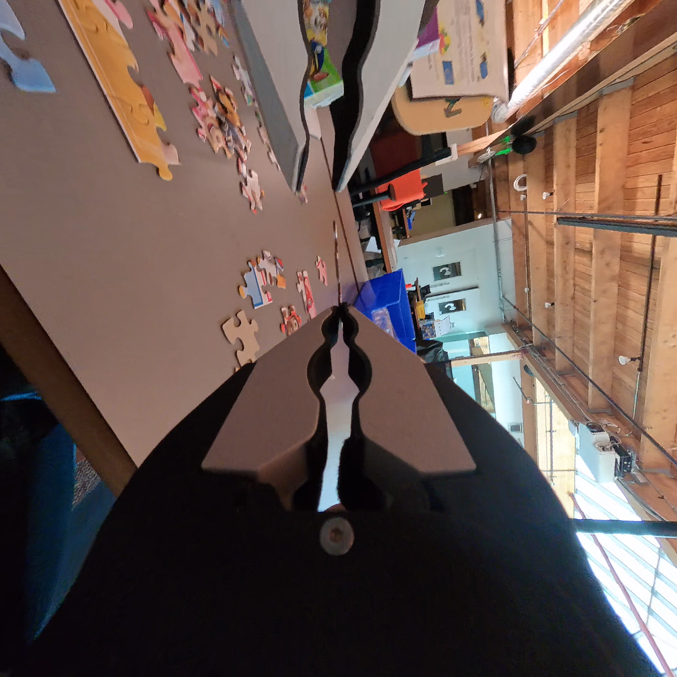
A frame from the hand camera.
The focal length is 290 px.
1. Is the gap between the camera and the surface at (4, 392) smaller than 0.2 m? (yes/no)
no
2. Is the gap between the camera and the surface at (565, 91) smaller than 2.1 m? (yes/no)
no
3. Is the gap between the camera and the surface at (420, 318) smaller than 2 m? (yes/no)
no
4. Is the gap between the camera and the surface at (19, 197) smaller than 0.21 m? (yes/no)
yes
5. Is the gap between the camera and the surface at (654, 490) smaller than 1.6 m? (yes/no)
no
